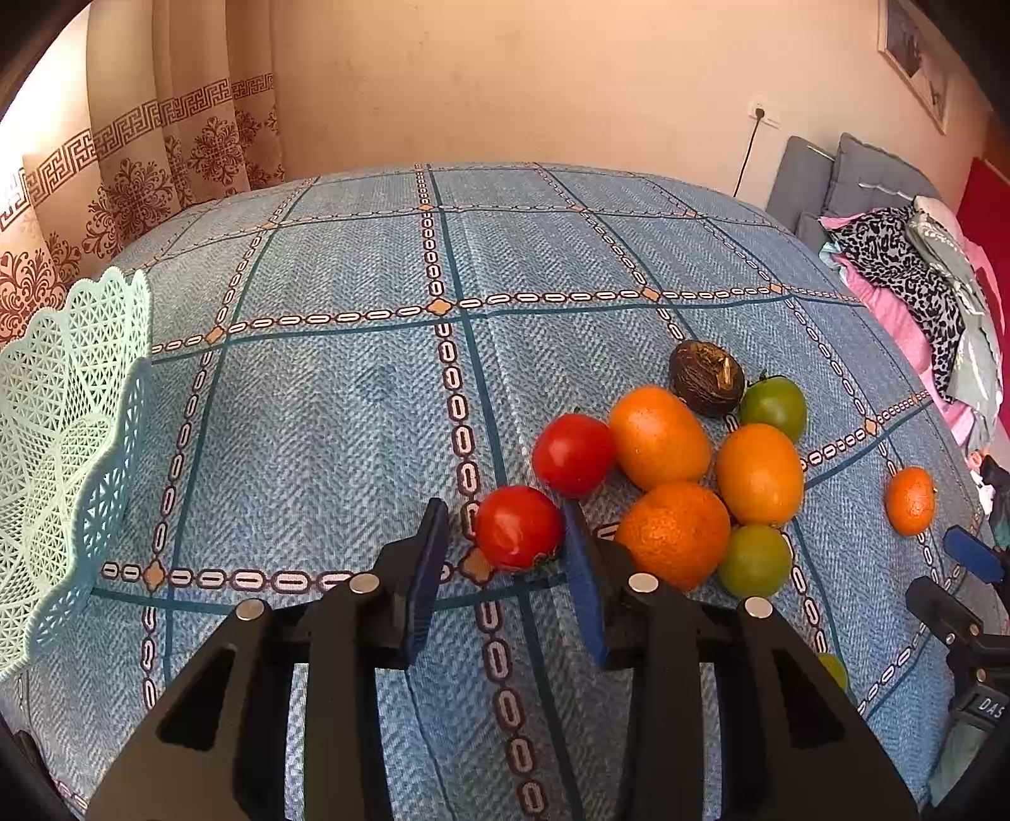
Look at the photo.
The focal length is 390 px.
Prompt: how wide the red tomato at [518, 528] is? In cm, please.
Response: 3

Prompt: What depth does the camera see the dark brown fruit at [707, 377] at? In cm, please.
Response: 16

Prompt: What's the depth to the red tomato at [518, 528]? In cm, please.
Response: 11

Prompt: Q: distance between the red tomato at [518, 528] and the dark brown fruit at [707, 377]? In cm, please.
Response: 11

